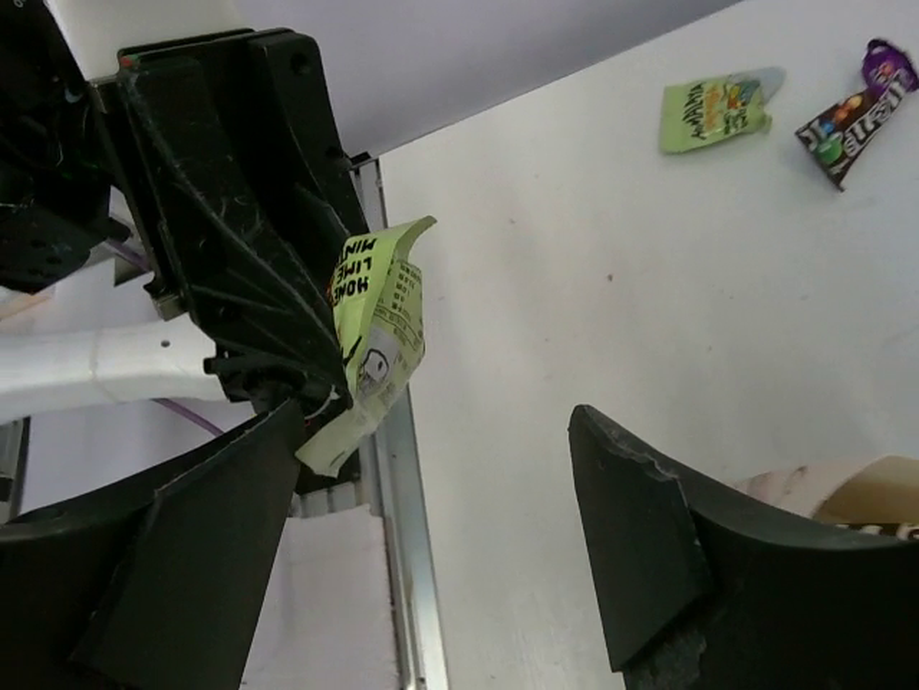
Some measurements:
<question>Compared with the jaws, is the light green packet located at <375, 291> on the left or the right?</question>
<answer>left</answer>
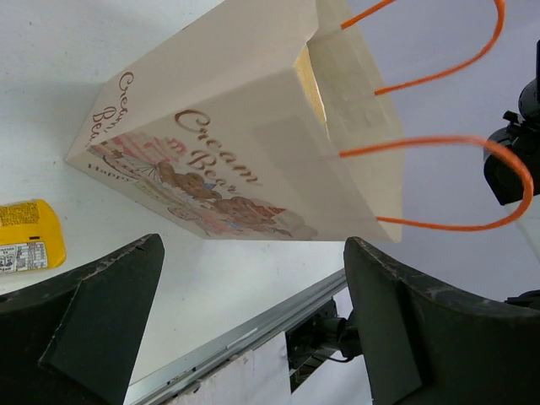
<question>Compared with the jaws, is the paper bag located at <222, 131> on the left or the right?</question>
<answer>left</answer>
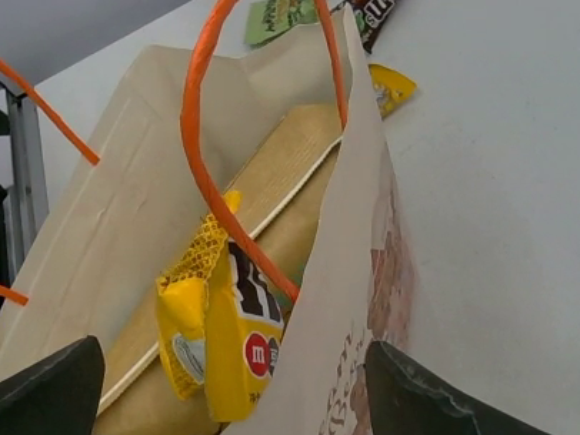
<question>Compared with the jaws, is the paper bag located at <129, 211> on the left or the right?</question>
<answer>left</answer>
